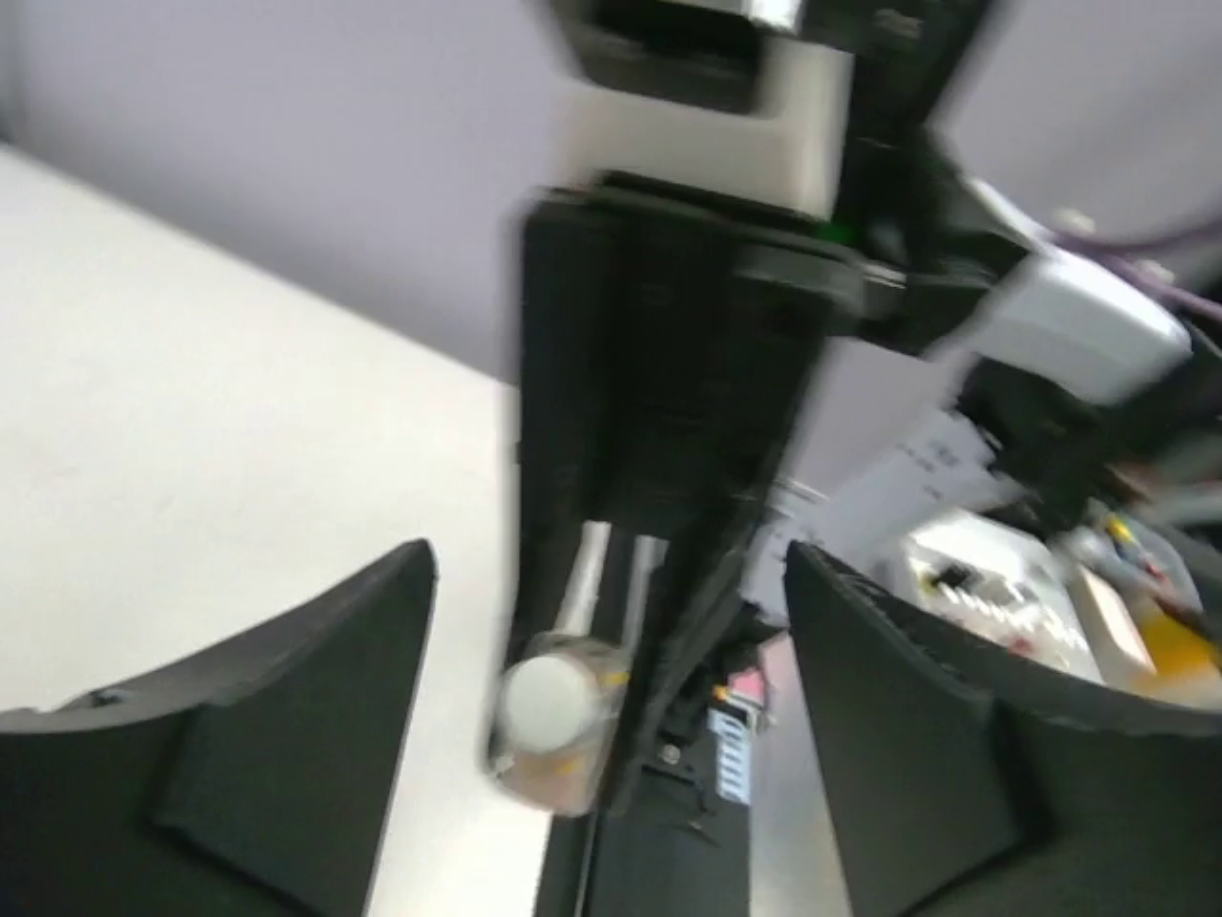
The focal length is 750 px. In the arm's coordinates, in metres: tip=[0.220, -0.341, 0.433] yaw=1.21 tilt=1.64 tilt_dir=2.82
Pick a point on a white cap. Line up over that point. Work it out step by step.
White cap: at (548, 696)
Where the gripper would land: (543, 635)
Error right in the image ≈ -0.003 m
Error up in the image ≈ -0.021 m
Image right, in the arm's axes = (cos(yaw), sin(yaw)) = (cos(1.21), sin(1.21)) = (0.353, 0.936)
Image up, in the arm's axes = (-sin(yaw), cos(yaw)) = (-0.936, 0.353)
Move = error right · image right + error up · image up = -0.003 · (0.353, 0.936) + (-0.021) · (-0.936, 0.353) = (0.019, -0.010) m
Goal = tip + move = (0.220, -0.341) + (0.019, -0.010) = (0.239, -0.351) m
Length of the move = √(0.019² + (-0.010)²) = 0.021 m
Lined up before the move (within 0.02 m)? 0.021 ≥ 0.02, so no
